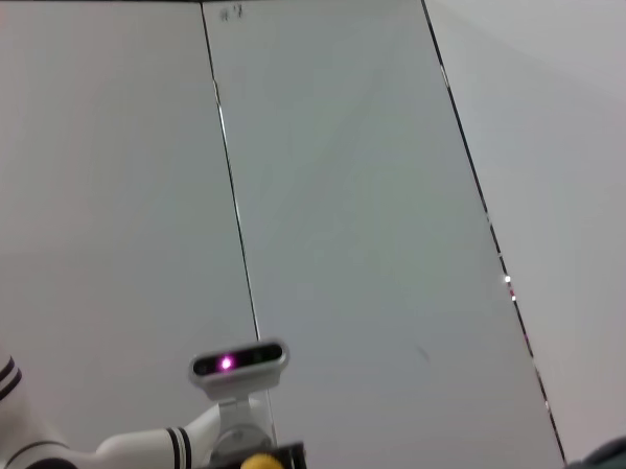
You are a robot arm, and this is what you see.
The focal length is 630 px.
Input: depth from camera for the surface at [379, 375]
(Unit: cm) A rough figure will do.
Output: About 89 cm from the camera.
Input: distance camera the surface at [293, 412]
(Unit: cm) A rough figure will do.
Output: Approximately 85 cm.
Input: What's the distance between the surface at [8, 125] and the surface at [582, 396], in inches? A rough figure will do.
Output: My estimate is 35 in.
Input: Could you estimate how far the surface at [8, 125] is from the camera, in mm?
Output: It's roughly 920 mm from the lens.
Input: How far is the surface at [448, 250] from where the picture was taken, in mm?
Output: That's 960 mm.
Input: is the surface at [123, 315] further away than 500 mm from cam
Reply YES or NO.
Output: YES
